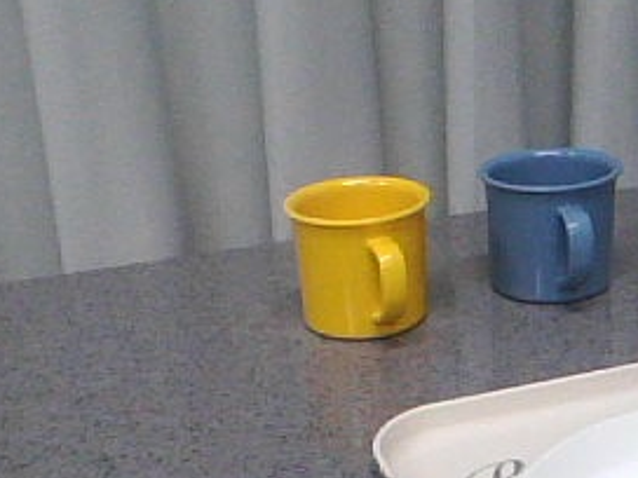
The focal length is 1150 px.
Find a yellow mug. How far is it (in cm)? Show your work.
Position in the image: (357, 223)
Endpoints: (299, 257), (425, 257)
Apparent span = 425 - 299 = 126 px
Physical span ≈ 6.7 cm
Distance from the camera = focal length * physical span / apparent span = 1150 * 6.7 / 126 = 61.2 cm
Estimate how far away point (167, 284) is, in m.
0.714
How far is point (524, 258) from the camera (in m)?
0.633
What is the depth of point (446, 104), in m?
0.776
